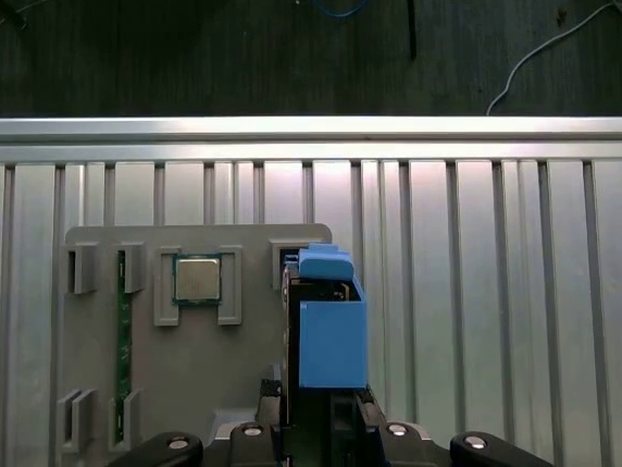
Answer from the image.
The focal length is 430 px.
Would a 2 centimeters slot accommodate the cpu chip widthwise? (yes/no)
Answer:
No.
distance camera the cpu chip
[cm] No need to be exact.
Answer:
32 centimeters.
